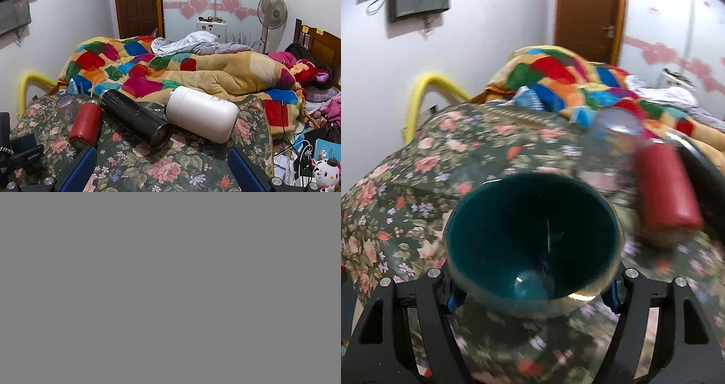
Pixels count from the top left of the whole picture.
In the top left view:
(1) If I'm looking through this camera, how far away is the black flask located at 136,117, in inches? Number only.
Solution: 11.5
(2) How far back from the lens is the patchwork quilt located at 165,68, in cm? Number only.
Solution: 76.8
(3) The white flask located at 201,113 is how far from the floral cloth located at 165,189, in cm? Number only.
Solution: 14.6
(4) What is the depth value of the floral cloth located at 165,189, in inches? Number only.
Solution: 9.2
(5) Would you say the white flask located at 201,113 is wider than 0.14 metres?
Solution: no
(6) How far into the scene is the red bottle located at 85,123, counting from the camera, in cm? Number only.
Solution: 29.7
